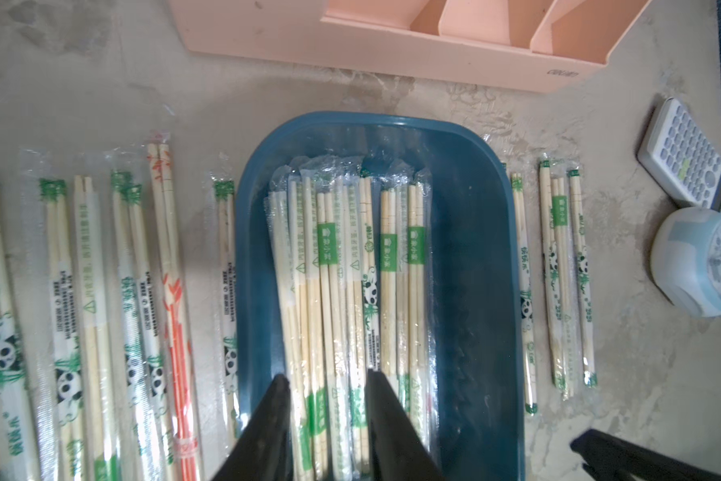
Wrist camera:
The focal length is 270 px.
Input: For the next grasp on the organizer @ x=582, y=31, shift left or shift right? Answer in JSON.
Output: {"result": "right"}
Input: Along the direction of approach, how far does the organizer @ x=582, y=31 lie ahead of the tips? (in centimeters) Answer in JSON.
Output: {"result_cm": 21.8}
